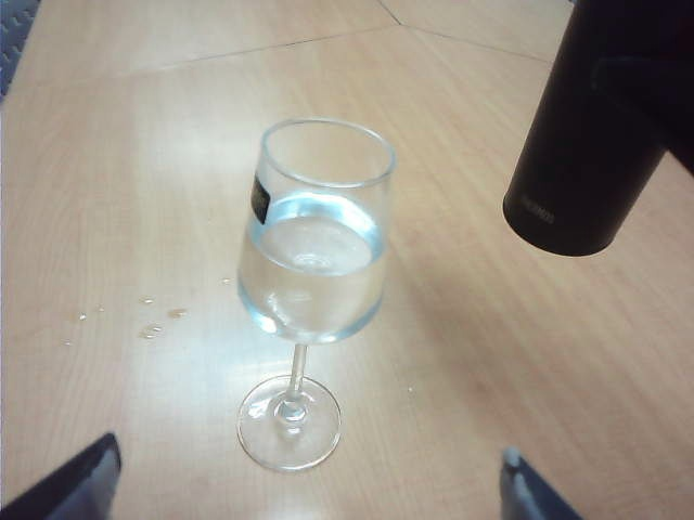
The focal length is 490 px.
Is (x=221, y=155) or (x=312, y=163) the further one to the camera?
(x=221, y=155)

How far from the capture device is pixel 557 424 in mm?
387

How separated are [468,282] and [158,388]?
0.982 ft

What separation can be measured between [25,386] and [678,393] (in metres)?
0.52

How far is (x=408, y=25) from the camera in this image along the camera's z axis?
42.58 inches

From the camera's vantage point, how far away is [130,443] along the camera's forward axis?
321 millimetres

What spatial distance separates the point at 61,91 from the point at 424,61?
24.20 inches

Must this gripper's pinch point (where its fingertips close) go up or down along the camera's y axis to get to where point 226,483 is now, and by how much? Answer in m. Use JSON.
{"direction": "down", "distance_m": 0.103}

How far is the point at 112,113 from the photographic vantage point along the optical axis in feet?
2.02

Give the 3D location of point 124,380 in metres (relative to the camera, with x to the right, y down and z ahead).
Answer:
(-0.165, 0.085, 0.353)

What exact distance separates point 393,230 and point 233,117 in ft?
0.94

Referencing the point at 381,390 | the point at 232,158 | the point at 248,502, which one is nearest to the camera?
the point at 248,502

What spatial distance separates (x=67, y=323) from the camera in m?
0.38

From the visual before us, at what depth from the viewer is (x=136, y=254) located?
1.463 ft

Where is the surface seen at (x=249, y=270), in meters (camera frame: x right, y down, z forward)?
(-0.049, 0.004, 0.225)

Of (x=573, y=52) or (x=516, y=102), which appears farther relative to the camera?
(x=516, y=102)

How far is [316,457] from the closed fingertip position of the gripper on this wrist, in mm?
257

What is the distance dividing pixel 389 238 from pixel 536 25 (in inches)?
40.60

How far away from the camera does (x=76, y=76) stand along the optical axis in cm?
66.7

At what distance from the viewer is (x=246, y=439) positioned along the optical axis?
0.33m

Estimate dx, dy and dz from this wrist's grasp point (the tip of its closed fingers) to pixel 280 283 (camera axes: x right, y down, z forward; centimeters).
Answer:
(-2.4, -2.8, 12.1)

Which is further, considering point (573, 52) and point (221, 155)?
point (221, 155)

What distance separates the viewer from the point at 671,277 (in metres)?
0.56

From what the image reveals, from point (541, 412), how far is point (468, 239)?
211 millimetres

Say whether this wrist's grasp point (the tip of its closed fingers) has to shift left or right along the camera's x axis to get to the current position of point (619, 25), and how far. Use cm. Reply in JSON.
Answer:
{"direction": "right", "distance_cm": 10.8}

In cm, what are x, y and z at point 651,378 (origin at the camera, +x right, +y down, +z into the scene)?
(26.2, 10.4, 43.9)

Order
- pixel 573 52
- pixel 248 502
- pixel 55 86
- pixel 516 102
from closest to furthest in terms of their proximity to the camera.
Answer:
pixel 573 52 < pixel 248 502 < pixel 55 86 < pixel 516 102
